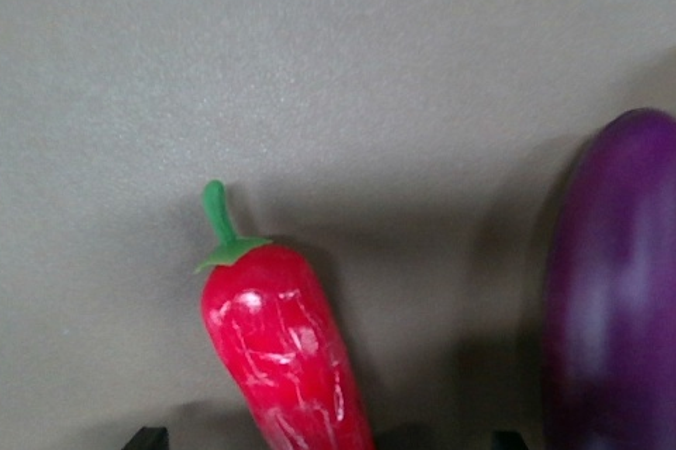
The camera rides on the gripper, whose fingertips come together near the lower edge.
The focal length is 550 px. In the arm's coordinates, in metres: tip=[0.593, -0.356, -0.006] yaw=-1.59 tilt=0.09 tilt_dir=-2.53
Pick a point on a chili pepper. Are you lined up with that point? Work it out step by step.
Chili pepper: pixel (295, 400)
Going straight down, the gripper lands at: (332, 441)
Gap right in the picture ~ -0.008 m
Gap up in the picture ~ 0.023 m
Picture right, in the arm's axes = (cos(yaw), sin(yaw)) = (cos(-1.59), sin(-1.59)) = (-0.019, -1.000)
Picture up, in the arm's axes = (-sin(yaw), cos(yaw)) = (1.000, -0.019)
Move = gap right * picture right + gap up * picture up = -0.008 * (-0.019, -1.000) + 0.023 * (1.000, -0.019) = (0.023, 0.008) m
New position = tip + move = (0.593, -0.356) + (0.023, 0.008) = (0.616, -0.348) m
Length of the move = sqrt(0.023**2 + 0.008**2) = 0.024 m
Lined up (within 0.02 m)? 0.024 >= 0.02, so no
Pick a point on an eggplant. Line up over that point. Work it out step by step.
Eggplant: pixel (623, 315)
Going straight down, the gripper lands at: (332, 441)
Gap right in the picture ~ 0.072 m
Gap up in the picture ~ 0.046 m
Picture right, in the arm's axes = (cos(yaw), sin(yaw)) = (cos(-1.59), sin(-1.59)) = (-0.019, -1.000)
Picture up, in the arm's axes = (-sin(yaw), cos(yaw)) = (1.000, -0.019)
Move = gap right * picture right + gap up * picture up = 0.072 * (-0.019, -1.000) + 0.046 * (1.000, -0.019) = (0.045, -0.073) m
New position = tip + move = (0.593, -0.356) + (0.045, -0.073) = (0.638, -0.429) m
Length of the move = sqrt(0.045**2 + (-0.073)**2) = 0.086 m
Lined up before moving (within 0.02 m)? 0.086 >= 0.02, so no
